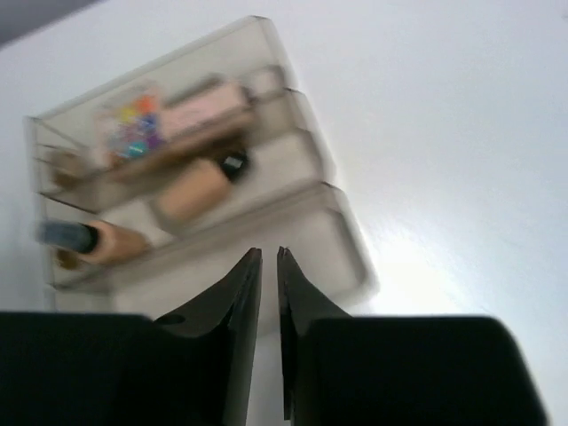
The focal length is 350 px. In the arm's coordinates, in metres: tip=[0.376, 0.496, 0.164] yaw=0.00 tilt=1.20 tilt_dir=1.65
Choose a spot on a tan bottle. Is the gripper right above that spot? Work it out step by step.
Tan bottle: pixel (99, 243)
Going straight down, the gripper lands at: (309, 289)
Error right in the picture ~ -0.149 m
Error up in the picture ~ 0.029 m
Picture right, in the arm's axes = (cos(yaw), sin(yaw)) = (cos(0.00), sin(0.00)) = (1.000, 0.000)
Picture up, in the arm's axes = (-sin(yaw), cos(yaw)) = (0.000, 1.000)
Move = error right * picture right + error up * picture up = -0.149 * (1.000, 0.000) + 0.029 * (0.000, 1.000) = (-0.149, 0.029) m
New position = tip + move = (0.376, 0.496) + (-0.149, 0.029) = (0.227, 0.525) m
Length of the move = sqrt((-0.149)**2 + 0.029**2) = 0.152 m
Lined up (within 0.02 m)? 0.152 >= 0.02, so no
